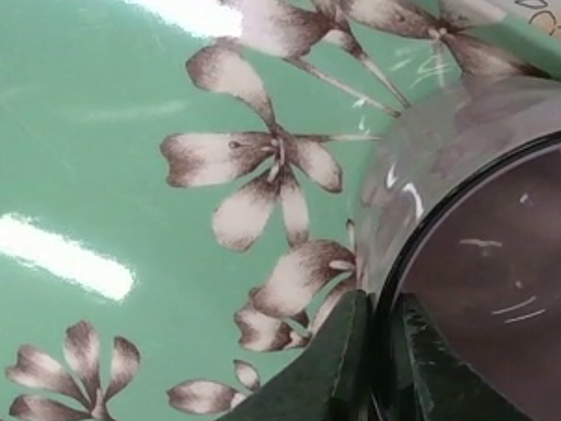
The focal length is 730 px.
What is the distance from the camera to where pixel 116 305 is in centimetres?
22.9

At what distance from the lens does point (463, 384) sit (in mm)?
91

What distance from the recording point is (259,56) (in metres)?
0.205

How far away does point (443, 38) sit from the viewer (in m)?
0.202

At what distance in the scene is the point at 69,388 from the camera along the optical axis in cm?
23.9

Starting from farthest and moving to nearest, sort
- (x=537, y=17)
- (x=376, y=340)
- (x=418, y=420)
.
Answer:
(x=537, y=17)
(x=376, y=340)
(x=418, y=420)

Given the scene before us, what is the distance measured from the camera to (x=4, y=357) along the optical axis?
0.772 feet

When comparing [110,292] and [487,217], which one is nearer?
[487,217]

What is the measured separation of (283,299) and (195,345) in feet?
0.103

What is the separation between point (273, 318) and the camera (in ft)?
0.756

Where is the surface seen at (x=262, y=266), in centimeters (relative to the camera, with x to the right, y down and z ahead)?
(-0.5, 1.7, 22.5)

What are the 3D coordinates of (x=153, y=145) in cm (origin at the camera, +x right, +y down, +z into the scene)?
(-3.5, -1.8, 21.3)

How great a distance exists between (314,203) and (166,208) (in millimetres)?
43

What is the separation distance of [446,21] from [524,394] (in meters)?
0.103

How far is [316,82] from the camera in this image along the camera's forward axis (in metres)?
0.206

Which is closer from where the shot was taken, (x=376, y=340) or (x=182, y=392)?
(x=376, y=340)

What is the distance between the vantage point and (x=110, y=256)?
0.736 feet

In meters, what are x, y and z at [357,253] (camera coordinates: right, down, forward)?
(0.023, 0.013, 0.214)

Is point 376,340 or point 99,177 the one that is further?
point 99,177

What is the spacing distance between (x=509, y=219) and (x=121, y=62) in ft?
0.382

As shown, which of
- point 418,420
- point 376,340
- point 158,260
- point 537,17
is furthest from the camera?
point 158,260

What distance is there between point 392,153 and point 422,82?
24mm
